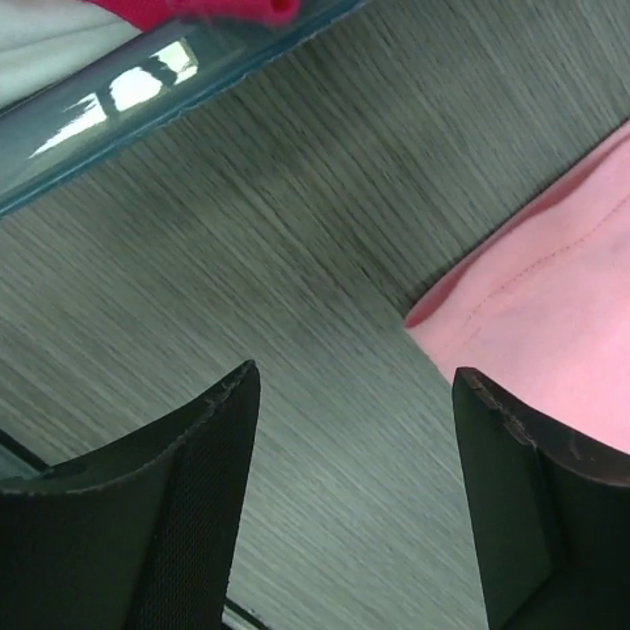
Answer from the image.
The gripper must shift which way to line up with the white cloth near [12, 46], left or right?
left
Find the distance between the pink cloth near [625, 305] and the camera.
19 cm
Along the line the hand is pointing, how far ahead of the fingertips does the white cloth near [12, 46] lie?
4 cm
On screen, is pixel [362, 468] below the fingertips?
yes
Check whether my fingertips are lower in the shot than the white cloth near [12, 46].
yes
